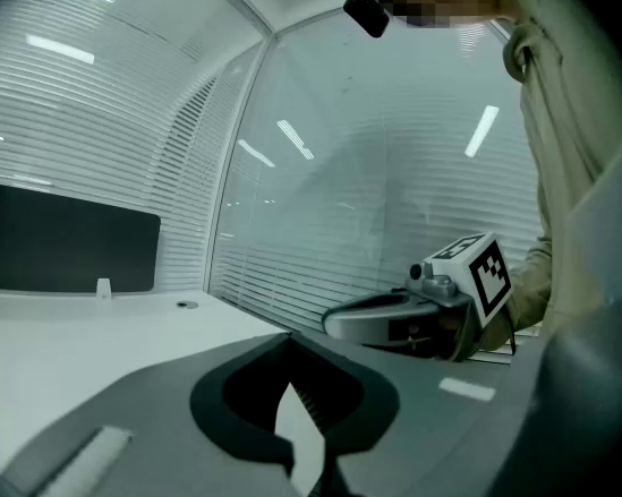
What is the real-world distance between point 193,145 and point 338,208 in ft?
1.850

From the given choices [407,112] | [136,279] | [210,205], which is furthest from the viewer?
[210,205]

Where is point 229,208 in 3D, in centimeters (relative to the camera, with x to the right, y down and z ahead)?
(-32.7, -16.3, 63.6)

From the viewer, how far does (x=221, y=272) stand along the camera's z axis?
24.79 inches

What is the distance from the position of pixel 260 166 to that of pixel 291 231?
0.977ft

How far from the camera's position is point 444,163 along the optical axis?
373mm

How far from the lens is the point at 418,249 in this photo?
1.285 ft

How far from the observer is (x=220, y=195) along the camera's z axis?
62.5 cm

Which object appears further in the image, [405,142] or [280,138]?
[280,138]

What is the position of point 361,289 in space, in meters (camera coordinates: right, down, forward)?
(0.135, 0.106, 0.436)

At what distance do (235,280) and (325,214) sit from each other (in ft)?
1.343

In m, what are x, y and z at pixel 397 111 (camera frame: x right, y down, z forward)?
(0.272, -0.421, 0.423)

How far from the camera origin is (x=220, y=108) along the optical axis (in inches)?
21.17

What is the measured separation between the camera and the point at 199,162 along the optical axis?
0.525 meters

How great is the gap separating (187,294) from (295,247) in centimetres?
42.1

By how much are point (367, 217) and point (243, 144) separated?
24.14 inches

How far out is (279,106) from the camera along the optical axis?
0.591m

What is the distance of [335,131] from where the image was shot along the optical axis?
49.2 cm

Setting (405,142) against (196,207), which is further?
(196,207)

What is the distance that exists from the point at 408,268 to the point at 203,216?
0.704 metres

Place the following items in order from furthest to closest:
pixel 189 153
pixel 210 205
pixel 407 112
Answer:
pixel 210 205 → pixel 189 153 → pixel 407 112

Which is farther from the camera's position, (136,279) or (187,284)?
(187,284)

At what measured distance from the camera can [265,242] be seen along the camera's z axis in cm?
56.0
